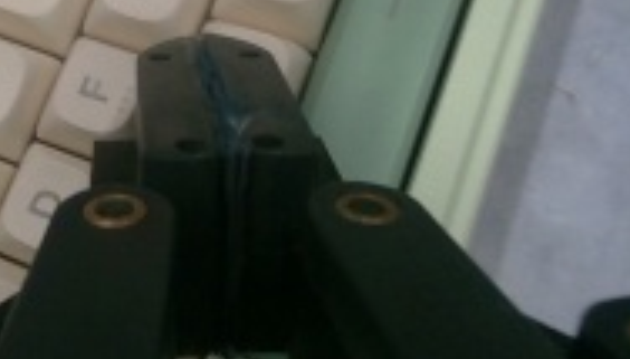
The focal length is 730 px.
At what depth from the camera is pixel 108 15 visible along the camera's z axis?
0.354 ft

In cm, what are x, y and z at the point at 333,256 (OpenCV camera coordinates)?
(0.1, 0.7, 7.3)

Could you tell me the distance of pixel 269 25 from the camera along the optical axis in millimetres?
111

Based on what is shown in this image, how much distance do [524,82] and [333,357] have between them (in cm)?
7.6

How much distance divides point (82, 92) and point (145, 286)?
50 mm

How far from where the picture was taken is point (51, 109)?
0.345 ft

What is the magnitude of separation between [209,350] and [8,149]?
45 mm

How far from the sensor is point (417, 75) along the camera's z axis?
0.109 metres

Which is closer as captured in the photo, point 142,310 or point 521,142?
point 142,310

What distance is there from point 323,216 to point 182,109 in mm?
23

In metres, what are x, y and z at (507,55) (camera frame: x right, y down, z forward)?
(0.029, -0.019, 0.119)

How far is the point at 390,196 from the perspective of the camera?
0.083m

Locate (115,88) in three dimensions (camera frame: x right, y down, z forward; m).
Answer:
(-0.030, -0.014, 0.105)

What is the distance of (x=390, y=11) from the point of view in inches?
4.35

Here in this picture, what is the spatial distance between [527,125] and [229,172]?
0.072 metres

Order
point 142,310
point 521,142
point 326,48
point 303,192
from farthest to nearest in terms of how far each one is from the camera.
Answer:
point 521,142 > point 326,48 > point 303,192 > point 142,310

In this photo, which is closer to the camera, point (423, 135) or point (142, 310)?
point (142, 310)

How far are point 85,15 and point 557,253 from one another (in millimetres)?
88

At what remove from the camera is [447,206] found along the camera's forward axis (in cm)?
11.3

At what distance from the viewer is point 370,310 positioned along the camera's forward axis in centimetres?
6.7

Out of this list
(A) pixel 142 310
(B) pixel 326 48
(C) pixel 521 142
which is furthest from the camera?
(C) pixel 521 142

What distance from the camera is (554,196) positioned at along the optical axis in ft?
0.440

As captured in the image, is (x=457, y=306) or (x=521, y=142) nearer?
(x=457, y=306)
